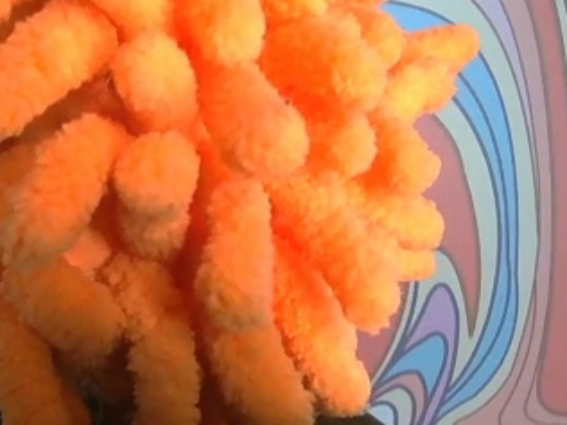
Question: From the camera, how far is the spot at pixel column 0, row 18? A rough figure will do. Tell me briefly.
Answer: I'd estimate 0.07 meters.

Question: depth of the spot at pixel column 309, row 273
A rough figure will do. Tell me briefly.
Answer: That's 0.09 meters.

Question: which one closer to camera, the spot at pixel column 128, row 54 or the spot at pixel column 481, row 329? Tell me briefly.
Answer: The closer one is the spot at pixel column 128, row 54.

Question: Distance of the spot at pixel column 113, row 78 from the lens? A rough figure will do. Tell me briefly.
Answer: 0.07 meters, roughly.

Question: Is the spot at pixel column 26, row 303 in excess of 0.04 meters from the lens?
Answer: yep

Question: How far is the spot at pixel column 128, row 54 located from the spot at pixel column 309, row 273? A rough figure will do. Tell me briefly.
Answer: Around 0.03 meters.

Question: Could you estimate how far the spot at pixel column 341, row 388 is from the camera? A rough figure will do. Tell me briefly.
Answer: The camera is 0.09 meters from the spot at pixel column 341, row 388.

